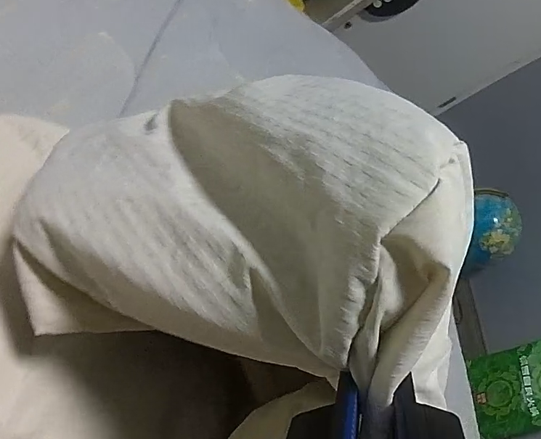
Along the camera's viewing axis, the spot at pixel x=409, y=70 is 218 cm out.
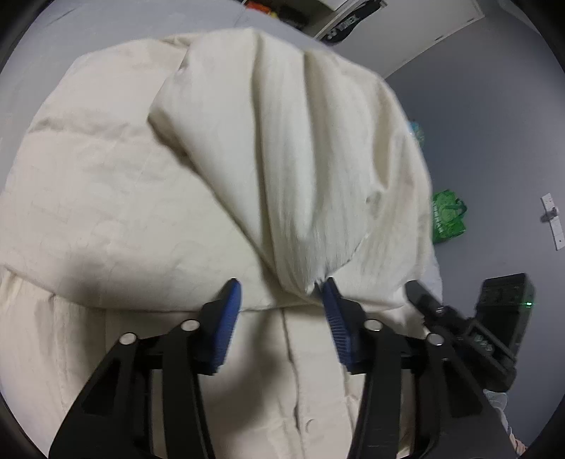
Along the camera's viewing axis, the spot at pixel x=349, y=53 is 149 cm out.
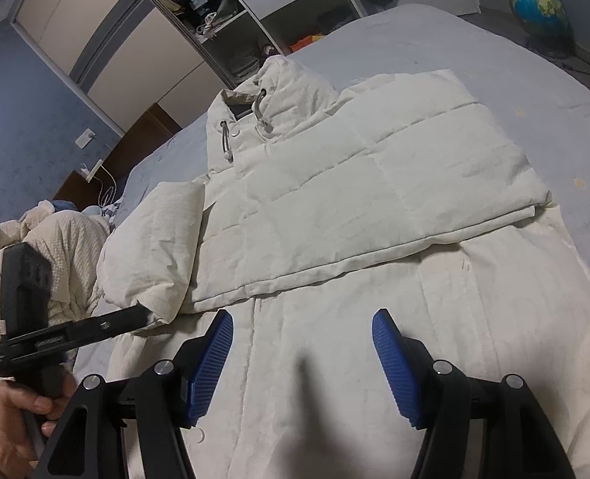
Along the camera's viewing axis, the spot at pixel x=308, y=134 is 31 cm out.
